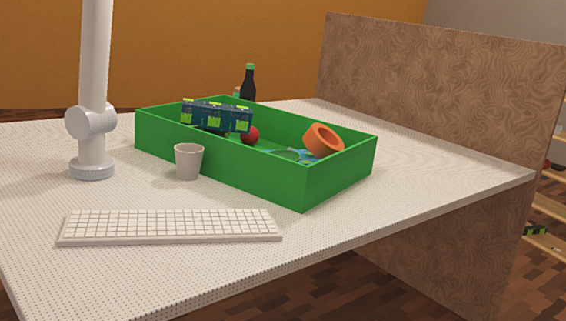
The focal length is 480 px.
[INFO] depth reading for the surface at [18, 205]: 1022 millimeters
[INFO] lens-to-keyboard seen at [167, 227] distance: 971 millimeters
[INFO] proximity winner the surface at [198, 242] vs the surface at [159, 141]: The surface at [198, 242]
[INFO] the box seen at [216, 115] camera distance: 1380 millimeters
